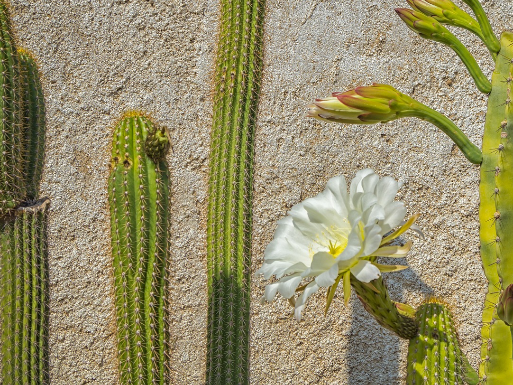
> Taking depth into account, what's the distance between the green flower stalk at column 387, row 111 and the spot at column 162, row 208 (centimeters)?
roughly 36.5 cm
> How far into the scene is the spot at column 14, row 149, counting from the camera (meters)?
roughly 0.986 m
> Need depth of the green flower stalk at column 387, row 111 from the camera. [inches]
roughly 27.0 in
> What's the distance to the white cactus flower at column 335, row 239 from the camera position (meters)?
roughly 0.717 m
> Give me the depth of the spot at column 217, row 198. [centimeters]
roughly 95.4 cm
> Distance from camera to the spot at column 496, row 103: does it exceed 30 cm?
yes
